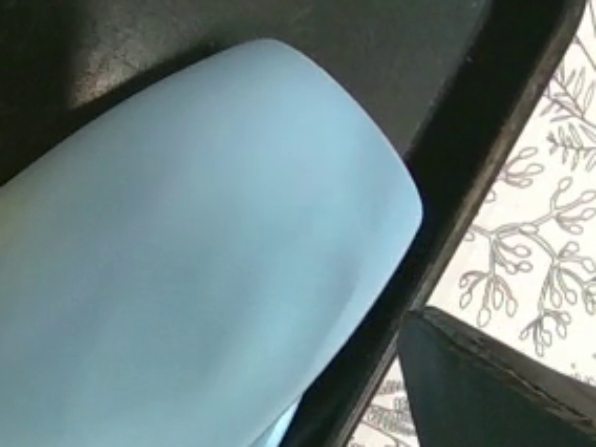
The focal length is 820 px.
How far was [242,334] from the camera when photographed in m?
0.162

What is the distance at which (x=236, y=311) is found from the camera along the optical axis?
0.161m

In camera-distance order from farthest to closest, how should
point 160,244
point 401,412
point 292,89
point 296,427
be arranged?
point 401,412, point 296,427, point 292,89, point 160,244

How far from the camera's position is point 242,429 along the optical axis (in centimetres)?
16.6

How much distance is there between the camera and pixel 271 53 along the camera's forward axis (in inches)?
7.56

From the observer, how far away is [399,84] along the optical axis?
0.240m

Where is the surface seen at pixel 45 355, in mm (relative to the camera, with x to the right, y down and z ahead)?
(-46, 24, 145)

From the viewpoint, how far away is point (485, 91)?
0.773ft

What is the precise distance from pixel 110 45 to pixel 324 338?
97 mm

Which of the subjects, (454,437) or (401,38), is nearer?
(454,437)

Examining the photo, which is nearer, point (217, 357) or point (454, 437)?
point (454, 437)

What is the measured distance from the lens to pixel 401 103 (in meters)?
0.241

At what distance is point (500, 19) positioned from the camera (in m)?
0.241

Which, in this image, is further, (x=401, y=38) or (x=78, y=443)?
(x=401, y=38)

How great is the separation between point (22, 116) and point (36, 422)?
9.6cm

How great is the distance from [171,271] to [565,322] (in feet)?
0.521

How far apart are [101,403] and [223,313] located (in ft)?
0.096

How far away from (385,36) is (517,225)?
2.82 inches

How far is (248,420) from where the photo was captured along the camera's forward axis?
6.52 inches

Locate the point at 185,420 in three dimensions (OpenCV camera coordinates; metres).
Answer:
(-0.022, 0.038, 0.155)

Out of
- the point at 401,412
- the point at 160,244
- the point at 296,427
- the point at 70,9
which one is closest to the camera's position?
the point at 160,244

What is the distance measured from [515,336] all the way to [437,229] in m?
0.059

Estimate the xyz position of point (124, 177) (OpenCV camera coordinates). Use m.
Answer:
(-0.034, -0.009, 0.160)
